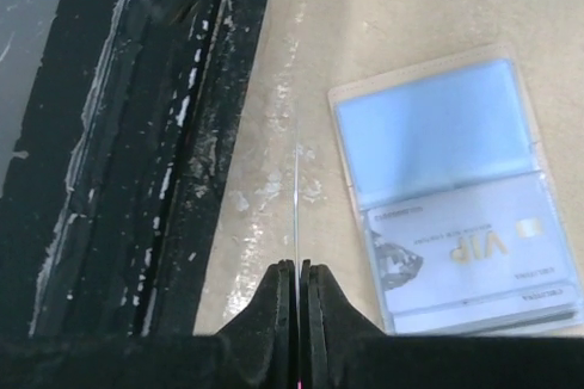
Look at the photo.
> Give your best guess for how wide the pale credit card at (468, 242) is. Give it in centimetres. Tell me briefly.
About 5.4 centimeters.
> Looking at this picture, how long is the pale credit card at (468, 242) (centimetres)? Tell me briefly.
I'd say 9.1 centimeters.
